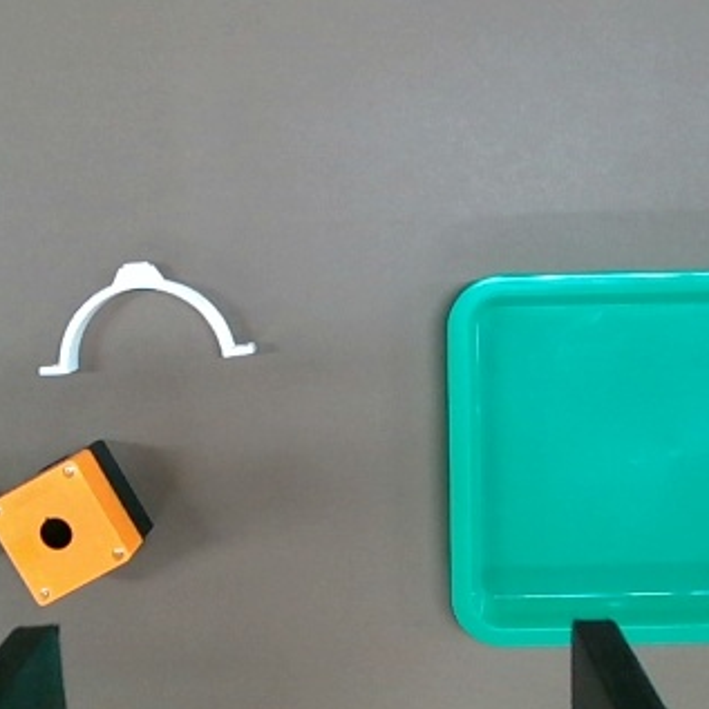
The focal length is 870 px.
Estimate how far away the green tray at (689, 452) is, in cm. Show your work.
True span ~ 25.8 cm
Opposite edges: (688, 274), (695, 640)
Span in the image = sqrt((695 - 688)**2 + (640 - 274)**2) = 366 px
Depth = focal length * true span / span in the image = 870 * 25.8 / 366 = 61.3 cm
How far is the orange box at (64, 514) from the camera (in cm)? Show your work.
True span ~ 7.9 cm
Opposite edges: (41, 474), (102, 576)
Span in the image = sqrt((102 - 41)**2 + (576 - 474)**2) = 119 px
Depth = focal length * true span / span in the image = 870 * 7.9 / 119 = 57.8 cm
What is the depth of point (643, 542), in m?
0.629
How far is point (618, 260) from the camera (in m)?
0.610
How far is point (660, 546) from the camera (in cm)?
62.9
